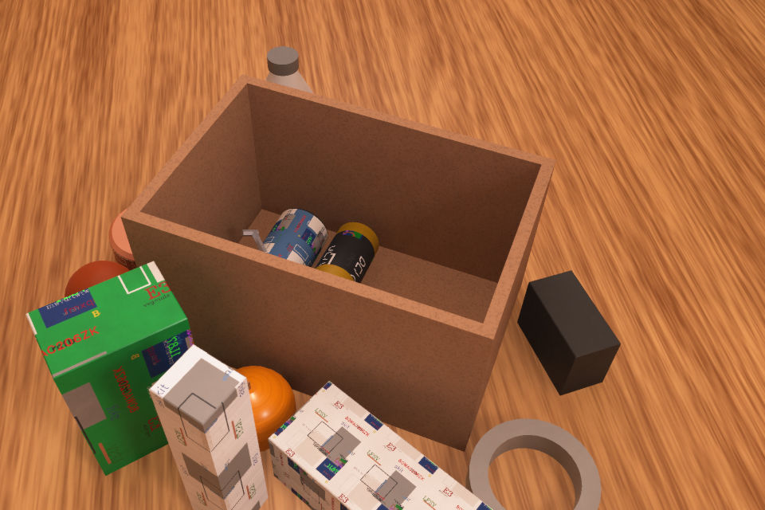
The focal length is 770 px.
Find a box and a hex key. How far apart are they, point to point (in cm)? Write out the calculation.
Box: pixel (211, 432), depth: about 47.9 cm
Hex key: pixel (256, 237), depth: about 73.5 cm
Gap across the image: about 12.8 cm
Depth gap = 73.5 - 47.9 = 25.6 cm
Total distance = sqrt(gap across the image^2 + depth gap^2) = sqrt(12.8^2 + 25.6^2) = 28.6 cm
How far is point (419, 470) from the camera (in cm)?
57.7
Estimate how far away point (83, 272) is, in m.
0.691
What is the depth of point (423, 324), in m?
0.551
